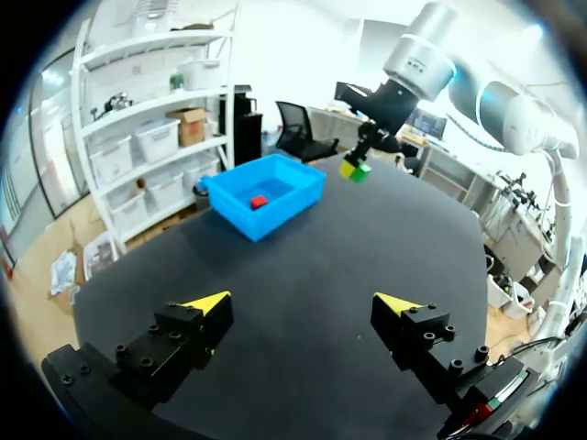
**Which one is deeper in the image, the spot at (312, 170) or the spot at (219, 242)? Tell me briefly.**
The spot at (312, 170), by depth.

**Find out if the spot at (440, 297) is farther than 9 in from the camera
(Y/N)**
Y

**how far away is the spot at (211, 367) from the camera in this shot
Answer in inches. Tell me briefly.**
Somewhere near 6.9 in.

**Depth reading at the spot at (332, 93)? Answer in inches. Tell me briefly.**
Close to 110.4 in.

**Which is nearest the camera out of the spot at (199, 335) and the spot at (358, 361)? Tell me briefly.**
The spot at (199, 335).

